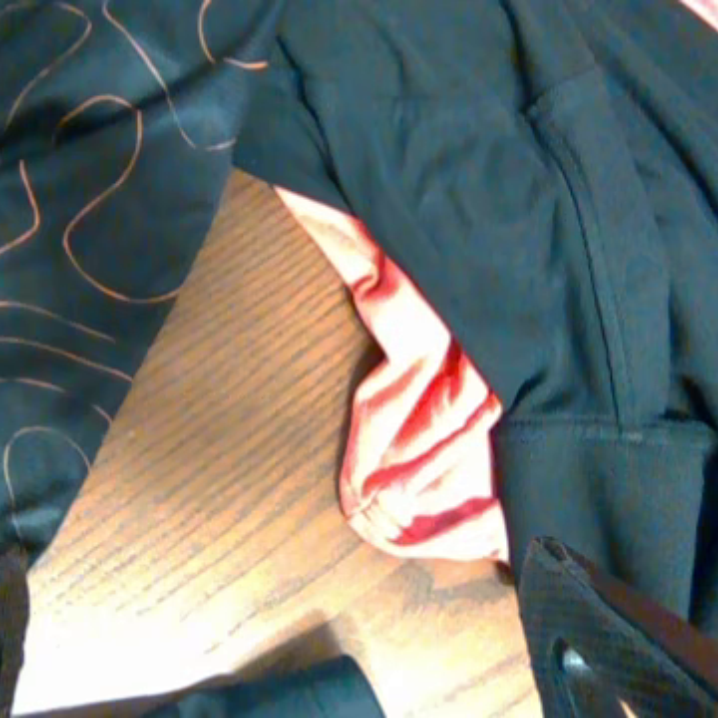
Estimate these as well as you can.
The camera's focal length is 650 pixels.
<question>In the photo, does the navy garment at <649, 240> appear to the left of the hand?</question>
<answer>No</answer>
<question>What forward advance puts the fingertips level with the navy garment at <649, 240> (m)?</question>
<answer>Close to 0.154 m.</answer>
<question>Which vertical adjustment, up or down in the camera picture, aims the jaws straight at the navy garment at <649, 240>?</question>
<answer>Should be up.</answer>
